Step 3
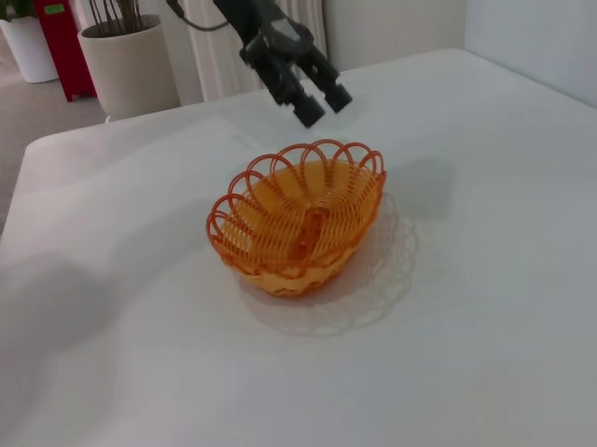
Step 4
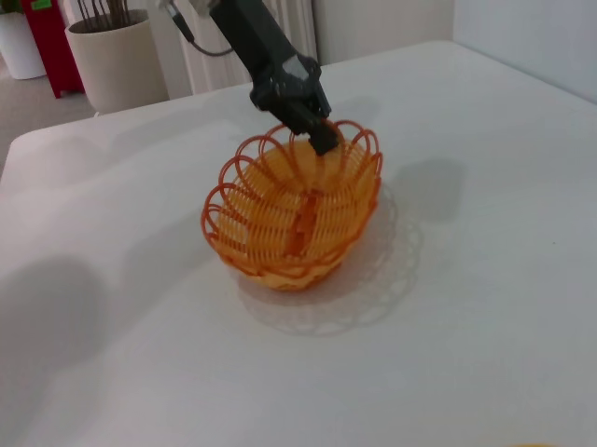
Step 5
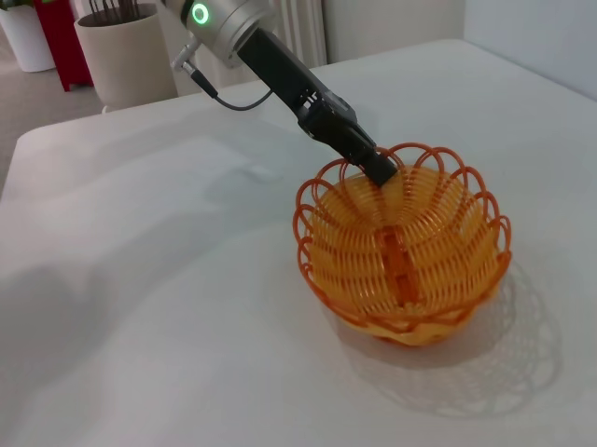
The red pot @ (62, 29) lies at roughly 2.25 metres from the camera.
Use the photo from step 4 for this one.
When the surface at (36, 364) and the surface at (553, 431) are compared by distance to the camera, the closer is the surface at (553, 431).
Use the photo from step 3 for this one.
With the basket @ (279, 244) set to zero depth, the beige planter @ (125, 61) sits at 1.32 metres.
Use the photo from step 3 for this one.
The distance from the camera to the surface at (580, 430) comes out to 0.27 metres.
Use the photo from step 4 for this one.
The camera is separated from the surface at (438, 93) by 0.62 metres.
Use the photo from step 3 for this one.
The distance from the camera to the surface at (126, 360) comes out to 0.35 metres.
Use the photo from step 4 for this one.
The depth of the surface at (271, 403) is 0.30 metres.
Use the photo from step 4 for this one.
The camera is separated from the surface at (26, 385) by 0.33 metres.
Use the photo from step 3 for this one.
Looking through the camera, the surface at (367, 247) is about 0.42 metres away.
